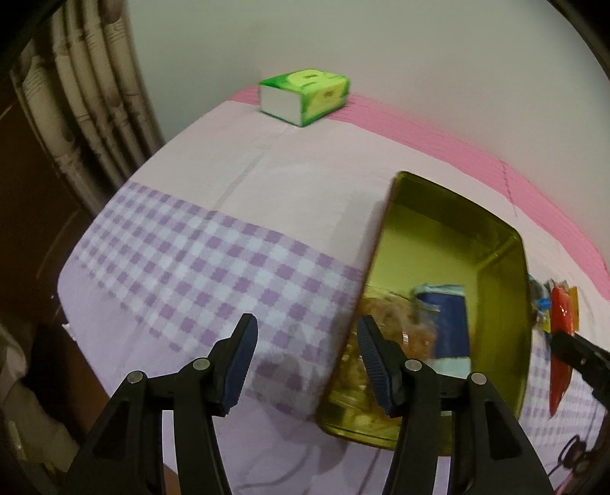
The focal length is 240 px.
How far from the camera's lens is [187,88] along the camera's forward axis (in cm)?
51.1

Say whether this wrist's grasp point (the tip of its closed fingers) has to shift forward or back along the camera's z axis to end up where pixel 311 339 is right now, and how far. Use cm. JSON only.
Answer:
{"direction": "forward", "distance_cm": 4.3}

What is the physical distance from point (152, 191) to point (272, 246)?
183 mm

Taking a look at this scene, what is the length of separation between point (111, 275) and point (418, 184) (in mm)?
337

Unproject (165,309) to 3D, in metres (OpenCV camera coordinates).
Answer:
(-0.124, 0.046, 0.177)

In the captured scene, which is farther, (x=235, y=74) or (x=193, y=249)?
(x=235, y=74)

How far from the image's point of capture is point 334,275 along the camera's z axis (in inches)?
7.92

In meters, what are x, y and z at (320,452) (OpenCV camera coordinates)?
(0.011, 0.144, 0.130)

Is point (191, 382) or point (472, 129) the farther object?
point (472, 129)

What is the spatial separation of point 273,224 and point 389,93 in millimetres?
389

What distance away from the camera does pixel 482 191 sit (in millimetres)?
284

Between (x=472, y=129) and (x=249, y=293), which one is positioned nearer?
(x=249, y=293)

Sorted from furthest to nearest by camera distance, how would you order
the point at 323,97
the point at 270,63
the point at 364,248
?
the point at 270,63 > the point at 323,97 > the point at 364,248

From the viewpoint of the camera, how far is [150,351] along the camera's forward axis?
0.516ft

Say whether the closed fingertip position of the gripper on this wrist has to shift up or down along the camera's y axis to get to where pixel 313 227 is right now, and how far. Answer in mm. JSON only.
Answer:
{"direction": "up", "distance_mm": 64}

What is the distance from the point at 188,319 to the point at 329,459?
6.30 inches

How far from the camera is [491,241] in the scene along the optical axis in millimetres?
220

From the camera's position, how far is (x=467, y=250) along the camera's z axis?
22.6 cm

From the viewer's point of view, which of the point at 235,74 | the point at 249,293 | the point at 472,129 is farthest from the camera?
the point at 235,74

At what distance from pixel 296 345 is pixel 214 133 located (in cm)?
31.9

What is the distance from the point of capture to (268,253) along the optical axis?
0.676ft

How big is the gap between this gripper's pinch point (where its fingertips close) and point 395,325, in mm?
65

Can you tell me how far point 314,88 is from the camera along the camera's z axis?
27.9cm

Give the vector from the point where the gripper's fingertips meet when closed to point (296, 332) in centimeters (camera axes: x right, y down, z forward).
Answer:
(-0.8, 2.3, 4.5)

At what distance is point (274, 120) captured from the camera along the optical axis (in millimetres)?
324

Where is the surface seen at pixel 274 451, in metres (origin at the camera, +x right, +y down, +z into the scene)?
(-0.023, 0.143, 0.129)

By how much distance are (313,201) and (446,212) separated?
14.9 cm
